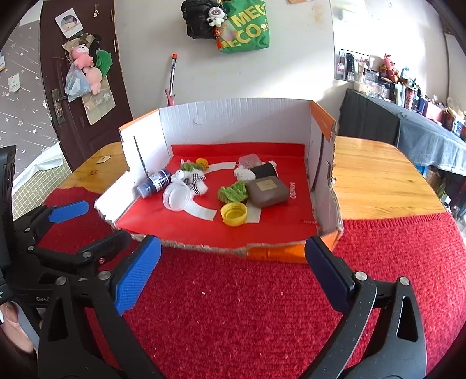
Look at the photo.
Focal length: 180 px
Operator: Left or right: which direction should I push the blue bottle at 154,183 to widen its gap from the photo's centre line?
Robot: left
Operator: To help a person at the camera spot the blue bottle at 154,183, should I tell them it's left or right of the yellow cap at 234,213?
Robot: left
